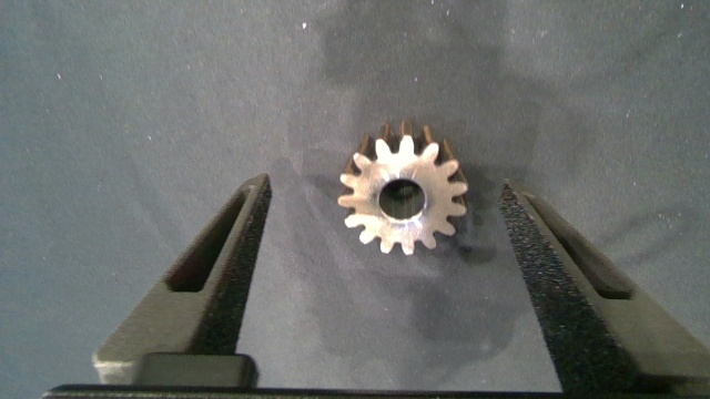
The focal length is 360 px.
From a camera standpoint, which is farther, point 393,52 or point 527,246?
point 393,52

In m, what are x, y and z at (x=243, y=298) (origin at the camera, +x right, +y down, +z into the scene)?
(-0.030, 0.027, 0.096)

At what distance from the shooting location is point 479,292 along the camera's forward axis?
0.16 metres

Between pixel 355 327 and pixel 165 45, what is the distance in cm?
14.7

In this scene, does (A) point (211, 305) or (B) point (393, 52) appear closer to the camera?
(A) point (211, 305)

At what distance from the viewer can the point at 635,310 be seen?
7.3cm

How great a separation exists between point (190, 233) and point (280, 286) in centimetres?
4.9

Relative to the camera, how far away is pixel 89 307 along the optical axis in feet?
0.64

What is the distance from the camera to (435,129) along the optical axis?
135 millimetres

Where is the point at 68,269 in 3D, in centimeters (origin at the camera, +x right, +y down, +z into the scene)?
(-14.9, 3.7, 18.5)

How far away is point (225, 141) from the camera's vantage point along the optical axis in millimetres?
146

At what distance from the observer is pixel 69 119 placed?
0.492ft

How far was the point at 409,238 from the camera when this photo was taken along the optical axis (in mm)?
122

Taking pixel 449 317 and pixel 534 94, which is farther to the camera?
pixel 449 317

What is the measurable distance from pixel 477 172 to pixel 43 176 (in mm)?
192

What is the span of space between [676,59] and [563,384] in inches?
4.35

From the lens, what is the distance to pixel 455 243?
0.15 m

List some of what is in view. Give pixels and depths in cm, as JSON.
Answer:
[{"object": "smaller gear", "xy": [404, 194], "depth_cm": 12.3}]
